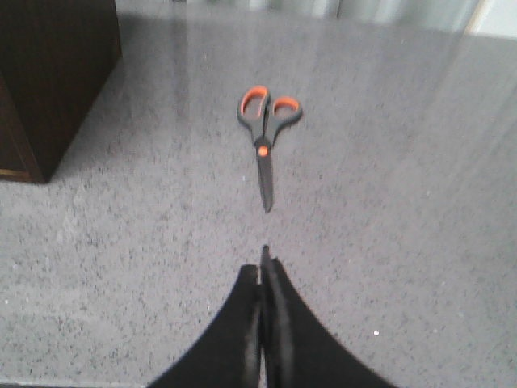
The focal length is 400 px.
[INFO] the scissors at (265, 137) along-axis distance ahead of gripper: 34.2 centimetres
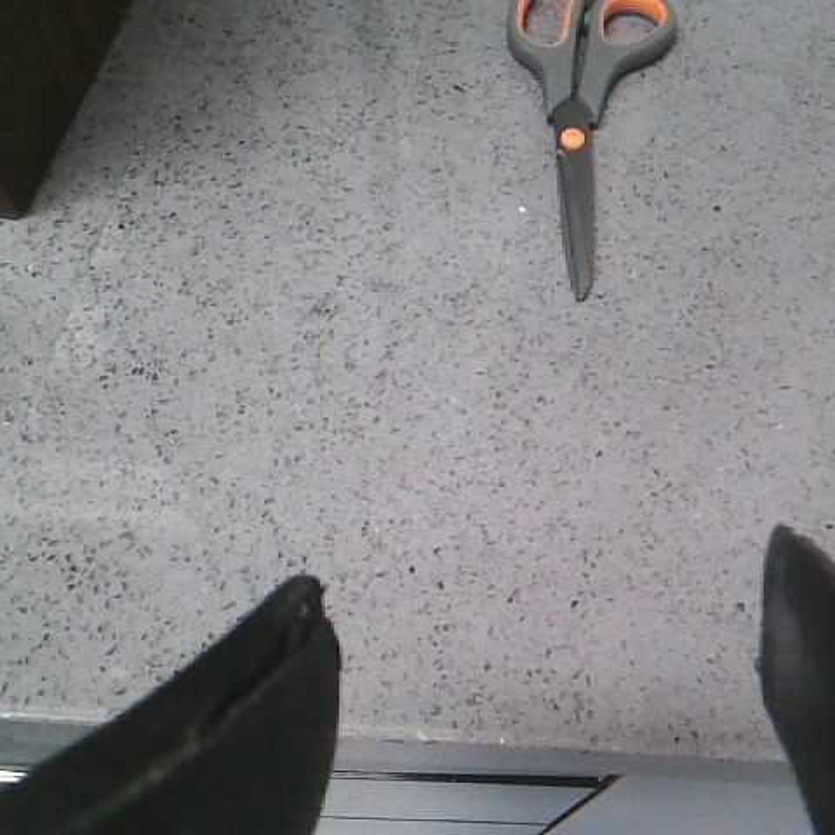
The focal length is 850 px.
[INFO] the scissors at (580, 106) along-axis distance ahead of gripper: 29.7 centimetres
